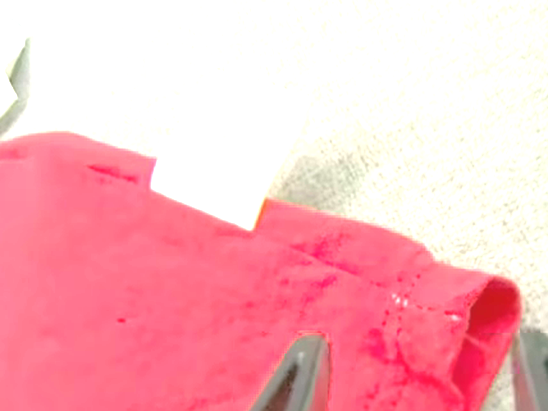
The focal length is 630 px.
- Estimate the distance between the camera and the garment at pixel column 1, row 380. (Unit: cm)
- ~16.5 centimetres
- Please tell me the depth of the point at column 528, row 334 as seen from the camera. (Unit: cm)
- ~9.5 centimetres
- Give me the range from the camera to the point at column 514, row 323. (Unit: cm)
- ~11.0 centimetres
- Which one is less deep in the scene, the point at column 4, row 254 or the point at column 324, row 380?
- the point at column 324, row 380
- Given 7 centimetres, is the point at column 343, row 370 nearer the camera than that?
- nope
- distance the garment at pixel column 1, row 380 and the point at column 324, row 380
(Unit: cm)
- ~9.9 centimetres
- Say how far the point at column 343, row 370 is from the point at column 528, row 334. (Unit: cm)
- ~4.0 centimetres
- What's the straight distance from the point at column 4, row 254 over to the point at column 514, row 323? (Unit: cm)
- ~14.2 centimetres
